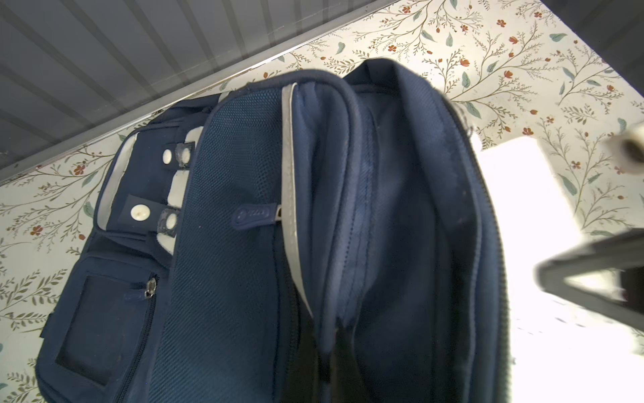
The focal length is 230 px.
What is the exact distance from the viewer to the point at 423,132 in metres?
0.091

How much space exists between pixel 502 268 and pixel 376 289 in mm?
44

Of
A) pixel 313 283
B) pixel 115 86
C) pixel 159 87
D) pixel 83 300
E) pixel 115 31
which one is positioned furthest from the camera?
pixel 159 87

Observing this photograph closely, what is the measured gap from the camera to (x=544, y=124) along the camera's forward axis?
36.0 centimetres

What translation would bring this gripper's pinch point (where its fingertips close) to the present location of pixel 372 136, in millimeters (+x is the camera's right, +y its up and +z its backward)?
(24, 79, -9)

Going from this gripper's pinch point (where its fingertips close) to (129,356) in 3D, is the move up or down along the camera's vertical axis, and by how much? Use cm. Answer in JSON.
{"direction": "down", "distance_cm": 9.4}

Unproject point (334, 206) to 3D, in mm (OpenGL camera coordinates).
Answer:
(5, -2, -88)

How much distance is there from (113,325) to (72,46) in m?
0.327

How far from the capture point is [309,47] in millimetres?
400

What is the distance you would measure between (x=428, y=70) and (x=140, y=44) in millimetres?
447

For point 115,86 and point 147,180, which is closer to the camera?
point 147,180

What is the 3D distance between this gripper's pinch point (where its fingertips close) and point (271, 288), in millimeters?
31

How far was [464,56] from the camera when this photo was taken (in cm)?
39.4

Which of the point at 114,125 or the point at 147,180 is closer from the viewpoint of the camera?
the point at 147,180

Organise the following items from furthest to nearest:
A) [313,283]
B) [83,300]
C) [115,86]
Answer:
[115,86]
[83,300]
[313,283]

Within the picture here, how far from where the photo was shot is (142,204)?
0.244 meters

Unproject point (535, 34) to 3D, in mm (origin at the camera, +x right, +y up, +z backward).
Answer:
(385, 281, -407)

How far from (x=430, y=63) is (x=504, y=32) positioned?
0.158 m

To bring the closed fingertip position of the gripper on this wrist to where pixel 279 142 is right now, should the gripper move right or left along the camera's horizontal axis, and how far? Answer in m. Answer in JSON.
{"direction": "left", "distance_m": 0.023}

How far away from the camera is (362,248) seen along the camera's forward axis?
9.1 cm

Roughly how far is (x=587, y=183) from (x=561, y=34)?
0.271 meters

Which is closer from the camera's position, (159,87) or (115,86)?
(115,86)

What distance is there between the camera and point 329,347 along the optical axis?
7.6 centimetres

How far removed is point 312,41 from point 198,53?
19.3 cm

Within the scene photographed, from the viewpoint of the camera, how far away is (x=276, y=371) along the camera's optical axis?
100 millimetres

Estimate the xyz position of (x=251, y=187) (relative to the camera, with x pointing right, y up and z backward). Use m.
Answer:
(-0.040, 0.007, -0.127)

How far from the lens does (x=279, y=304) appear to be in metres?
0.106
